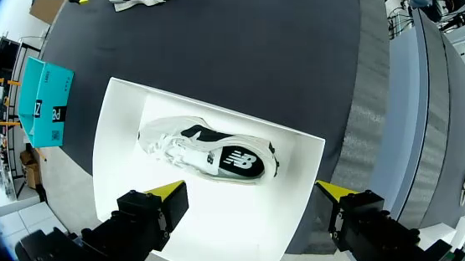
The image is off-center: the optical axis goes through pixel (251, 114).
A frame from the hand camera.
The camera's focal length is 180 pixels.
Relative to the camera, where is the white shoebox? Axes are x forward, y left, z up; units are cm.
(36.2, 4.4, -28.7)

What is the position of the shoe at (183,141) in cm, measured from the camera along the axes x forward, y left, z up?
(29.0, 11.9, -4.3)

